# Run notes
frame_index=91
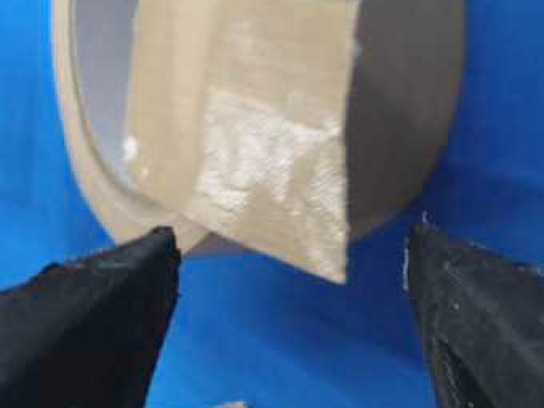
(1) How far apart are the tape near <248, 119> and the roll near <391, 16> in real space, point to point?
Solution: 3.5 cm.
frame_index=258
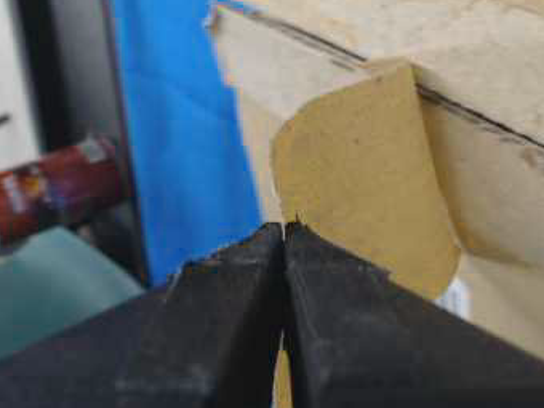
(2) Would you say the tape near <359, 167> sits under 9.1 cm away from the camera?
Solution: No.
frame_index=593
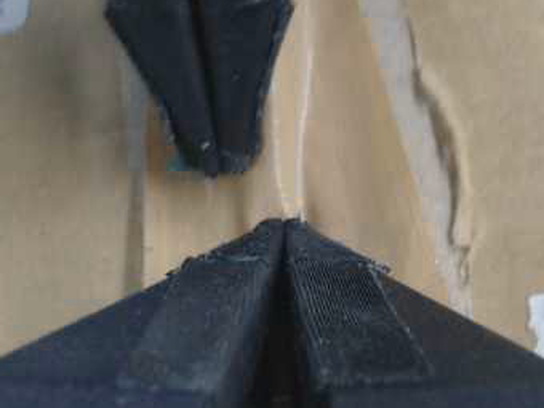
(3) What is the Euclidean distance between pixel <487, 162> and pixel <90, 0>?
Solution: 8.3 cm.
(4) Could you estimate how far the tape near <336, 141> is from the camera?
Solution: 16.9 cm.
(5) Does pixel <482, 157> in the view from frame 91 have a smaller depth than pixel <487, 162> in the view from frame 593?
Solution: No.
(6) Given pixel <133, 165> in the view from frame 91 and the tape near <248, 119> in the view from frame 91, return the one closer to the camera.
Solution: The tape near <248, 119> in the view from frame 91.
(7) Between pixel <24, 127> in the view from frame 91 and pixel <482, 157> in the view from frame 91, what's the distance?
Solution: 26.0 cm.
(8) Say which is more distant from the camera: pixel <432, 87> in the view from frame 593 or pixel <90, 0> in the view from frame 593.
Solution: Pixel <90, 0> in the view from frame 593.
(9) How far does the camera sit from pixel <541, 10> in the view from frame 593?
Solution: 17.2 cm.
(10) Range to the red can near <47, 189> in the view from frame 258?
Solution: 72.3 cm.
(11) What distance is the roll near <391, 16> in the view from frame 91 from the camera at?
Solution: 19.9 cm.
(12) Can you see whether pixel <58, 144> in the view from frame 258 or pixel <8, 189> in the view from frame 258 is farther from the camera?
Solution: Pixel <58, 144> in the view from frame 258.
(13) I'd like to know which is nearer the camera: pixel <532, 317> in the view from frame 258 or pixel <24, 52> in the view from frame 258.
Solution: Pixel <532, 317> in the view from frame 258.
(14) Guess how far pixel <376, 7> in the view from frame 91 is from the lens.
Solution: 19.6 cm.
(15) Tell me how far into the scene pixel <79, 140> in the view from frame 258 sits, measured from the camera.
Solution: 81.1 cm.
